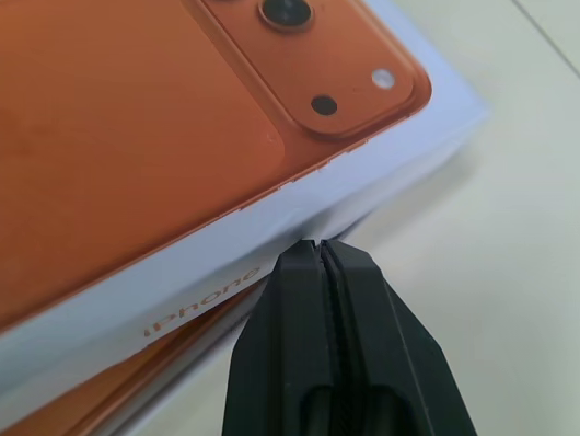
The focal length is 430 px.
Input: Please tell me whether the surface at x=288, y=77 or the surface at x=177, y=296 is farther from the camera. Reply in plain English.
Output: That would be the surface at x=288, y=77.
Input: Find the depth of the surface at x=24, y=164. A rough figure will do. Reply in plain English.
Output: 86 mm or so.
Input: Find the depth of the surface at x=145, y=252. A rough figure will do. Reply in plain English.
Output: It's about 83 mm away.
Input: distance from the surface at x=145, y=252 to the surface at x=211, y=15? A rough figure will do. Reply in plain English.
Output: Looks like 66 mm.
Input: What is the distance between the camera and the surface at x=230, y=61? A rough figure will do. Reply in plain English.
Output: It's about 107 mm away.
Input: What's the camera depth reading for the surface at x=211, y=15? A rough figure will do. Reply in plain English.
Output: 112 mm or so.
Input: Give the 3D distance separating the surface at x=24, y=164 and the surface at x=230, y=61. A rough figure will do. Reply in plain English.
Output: About 53 mm.
